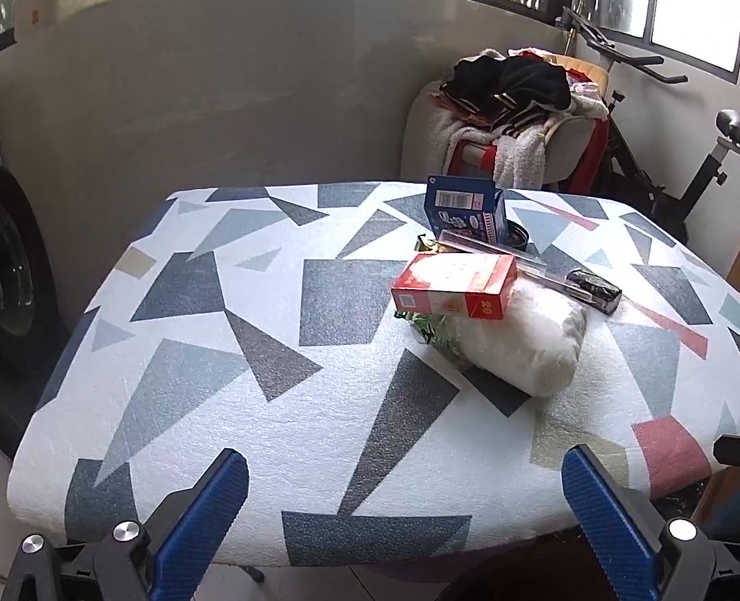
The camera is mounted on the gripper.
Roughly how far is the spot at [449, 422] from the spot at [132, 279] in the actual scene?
The distance is about 39.9 centimetres.
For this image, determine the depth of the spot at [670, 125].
Its depth is about 116.6 centimetres.
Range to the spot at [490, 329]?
About 27.7 centimetres from the camera.
